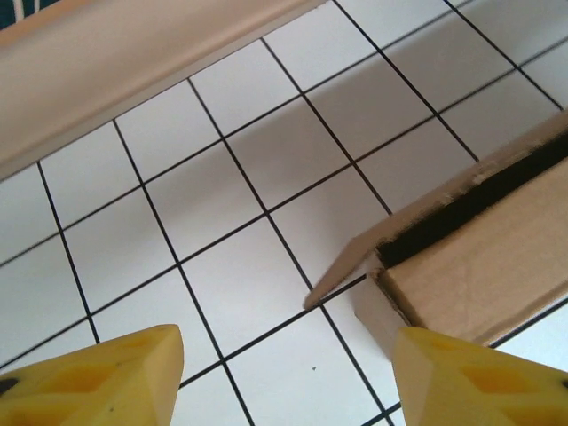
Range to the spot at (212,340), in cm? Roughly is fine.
From the viewpoint of this photo, the spot at (212,340) is 32 cm away.

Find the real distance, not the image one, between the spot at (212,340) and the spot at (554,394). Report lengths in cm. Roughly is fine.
The distance from the spot at (212,340) to the spot at (554,394) is 29 cm.

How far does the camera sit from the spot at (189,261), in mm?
From the lens, the spot at (189,261) is about 342 mm away.

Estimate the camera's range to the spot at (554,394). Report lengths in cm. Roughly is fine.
The spot at (554,394) sits 6 cm from the camera.

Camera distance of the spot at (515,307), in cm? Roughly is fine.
The spot at (515,307) is at a depth of 14 cm.

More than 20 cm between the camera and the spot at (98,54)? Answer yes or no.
Yes.

